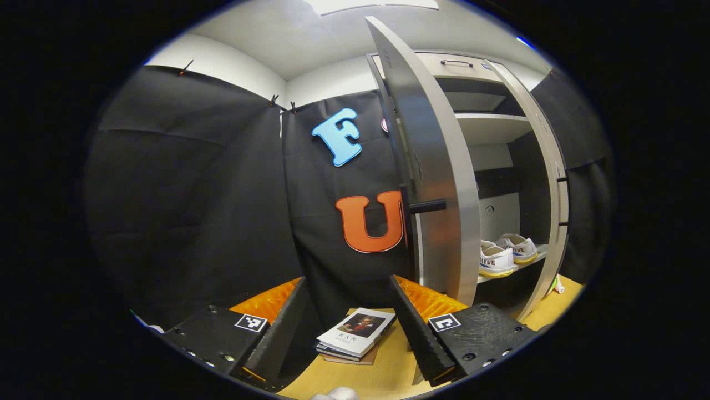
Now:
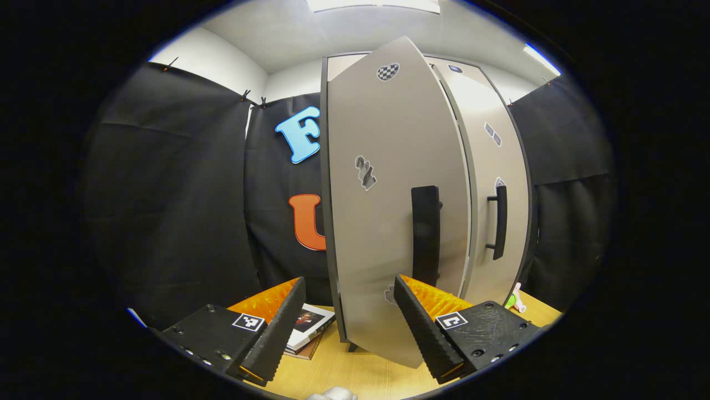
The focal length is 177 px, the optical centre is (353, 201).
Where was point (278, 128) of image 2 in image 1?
[315, 131]
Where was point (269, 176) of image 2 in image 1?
[312, 181]
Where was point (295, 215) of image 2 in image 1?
[344, 219]
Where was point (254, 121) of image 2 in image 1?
[287, 126]
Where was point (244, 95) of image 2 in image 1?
[272, 100]
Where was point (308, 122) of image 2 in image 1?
[346, 124]
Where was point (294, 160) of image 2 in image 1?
[336, 163]
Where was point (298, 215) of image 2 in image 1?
[347, 218]
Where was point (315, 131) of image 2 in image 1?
[354, 133]
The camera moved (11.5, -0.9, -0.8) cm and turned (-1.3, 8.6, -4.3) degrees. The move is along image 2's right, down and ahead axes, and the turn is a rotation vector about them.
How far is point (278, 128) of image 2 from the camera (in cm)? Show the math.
Same point in image 1: (315, 131)
Lens distortion: too large to triangulate
Depth by eye ≈ 88.8 cm
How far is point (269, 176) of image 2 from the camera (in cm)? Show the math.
Same point in image 1: (312, 181)
Lens distortion: too large to triangulate
Depth by eye ≈ 86.9 cm
